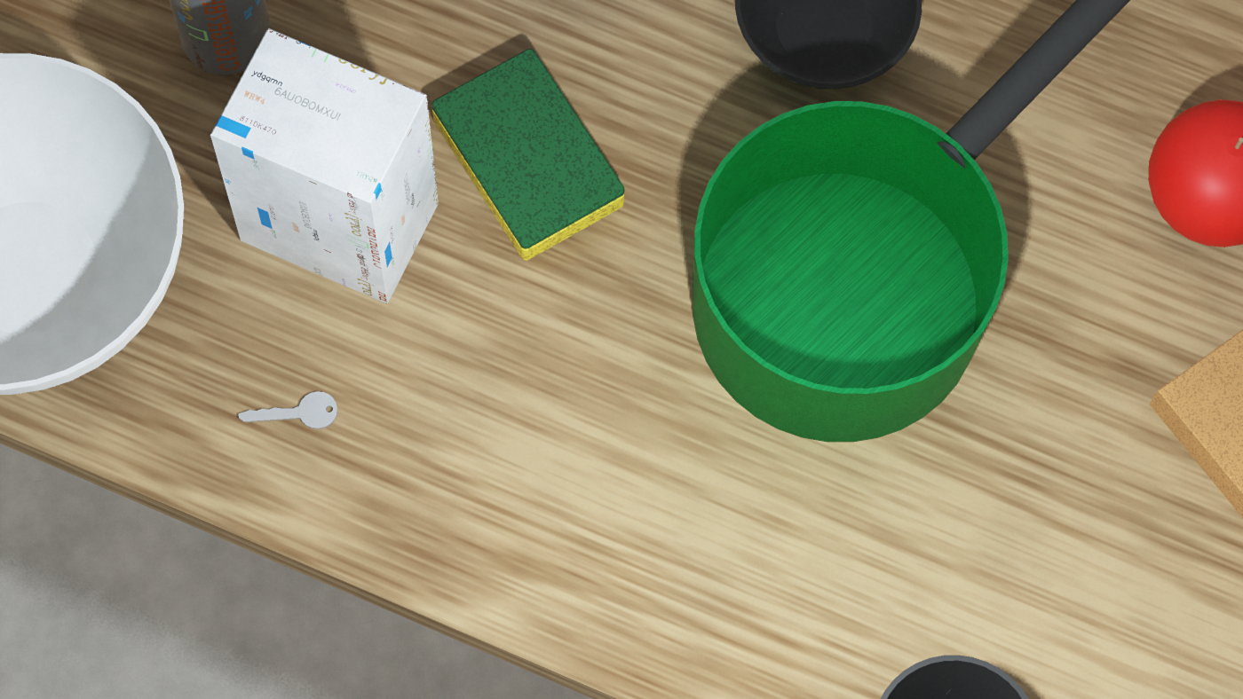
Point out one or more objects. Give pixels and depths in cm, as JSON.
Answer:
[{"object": "key", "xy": [305, 412], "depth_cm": 166.3}, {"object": "pot", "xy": [861, 253], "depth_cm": 169.9}]

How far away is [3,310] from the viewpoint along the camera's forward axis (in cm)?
167.8

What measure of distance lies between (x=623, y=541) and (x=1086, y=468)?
26.3 centimetres

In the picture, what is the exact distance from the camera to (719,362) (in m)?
1.644

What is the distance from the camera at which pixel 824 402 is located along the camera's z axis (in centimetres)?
159.5

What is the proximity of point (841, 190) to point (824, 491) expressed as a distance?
7.12 inches

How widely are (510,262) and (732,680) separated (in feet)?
0.897

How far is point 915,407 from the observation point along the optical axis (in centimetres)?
163.4

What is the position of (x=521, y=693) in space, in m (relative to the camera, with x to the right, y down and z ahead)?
(-0.086, 0.297, 2.558)

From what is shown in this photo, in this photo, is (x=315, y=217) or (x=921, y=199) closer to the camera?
(x=315, y=217)

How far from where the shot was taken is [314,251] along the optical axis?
5.435 ft

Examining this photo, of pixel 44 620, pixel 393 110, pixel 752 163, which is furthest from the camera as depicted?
pixel 44 620

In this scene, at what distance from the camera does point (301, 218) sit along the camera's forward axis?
1.614 metres

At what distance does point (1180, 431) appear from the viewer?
1.659 metres

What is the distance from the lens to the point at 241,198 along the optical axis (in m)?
1.627

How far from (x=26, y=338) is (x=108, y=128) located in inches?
5.02

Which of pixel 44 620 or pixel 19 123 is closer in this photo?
pixel 19 123

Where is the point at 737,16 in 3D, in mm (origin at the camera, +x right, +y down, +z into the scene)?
(67, -193, 1714)
